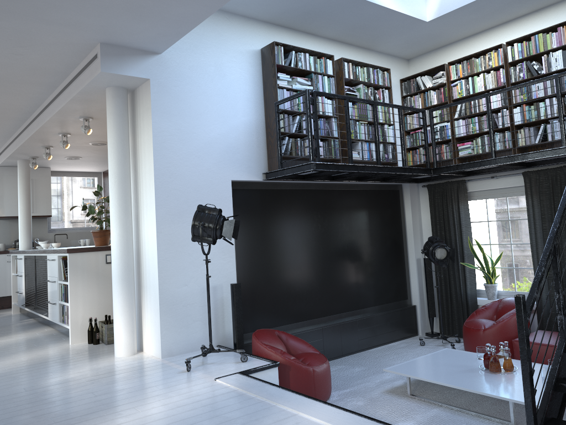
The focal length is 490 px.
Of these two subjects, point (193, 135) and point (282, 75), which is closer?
point (193, 135)

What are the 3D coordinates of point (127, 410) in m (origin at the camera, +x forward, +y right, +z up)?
(3.64, -1.15, -1.61)

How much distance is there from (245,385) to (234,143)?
9.61ft

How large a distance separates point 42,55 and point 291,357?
4162mm

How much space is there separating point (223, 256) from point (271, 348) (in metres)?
1.25

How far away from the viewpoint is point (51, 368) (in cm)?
502

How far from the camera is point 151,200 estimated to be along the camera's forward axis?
5331mm

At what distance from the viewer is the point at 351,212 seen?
7251 millimetres

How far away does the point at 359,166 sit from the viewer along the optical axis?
5.94m

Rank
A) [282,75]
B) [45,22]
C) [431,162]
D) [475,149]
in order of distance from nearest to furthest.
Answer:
1. [45,22]
2. [282,75]
3. [475,149]
4. [431,162]

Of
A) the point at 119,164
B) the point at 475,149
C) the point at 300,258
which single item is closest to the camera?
the point at 119,164

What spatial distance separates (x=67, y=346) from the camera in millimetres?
6039

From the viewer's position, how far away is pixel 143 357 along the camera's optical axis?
17.2 ft

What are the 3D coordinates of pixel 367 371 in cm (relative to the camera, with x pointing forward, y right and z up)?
(602, 104, -219)

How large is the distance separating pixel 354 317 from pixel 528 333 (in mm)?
4560

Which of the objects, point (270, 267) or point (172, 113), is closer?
point (172, 113)

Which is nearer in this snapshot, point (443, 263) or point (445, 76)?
point (443, 263)

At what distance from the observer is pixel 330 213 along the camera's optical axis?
22.9ft

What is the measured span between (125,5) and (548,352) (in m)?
5.63

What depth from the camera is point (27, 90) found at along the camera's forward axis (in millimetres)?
6470

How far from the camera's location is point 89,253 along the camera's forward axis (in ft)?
21.0

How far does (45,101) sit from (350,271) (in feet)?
16.4

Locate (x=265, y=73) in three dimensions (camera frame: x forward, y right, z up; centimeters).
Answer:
(627, -22, 153)
